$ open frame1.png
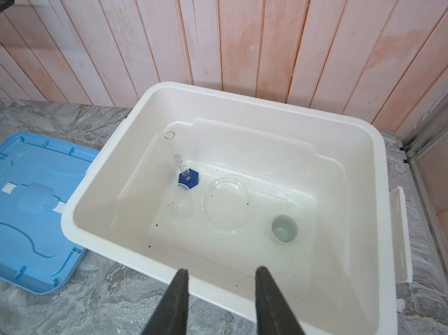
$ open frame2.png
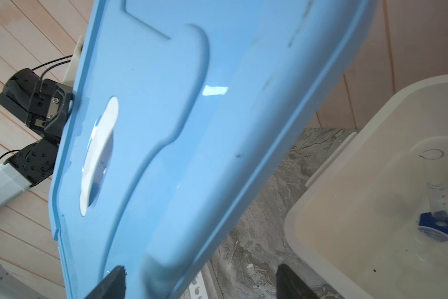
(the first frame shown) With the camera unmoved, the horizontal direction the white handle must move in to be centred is left.
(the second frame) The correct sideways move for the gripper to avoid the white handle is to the right.
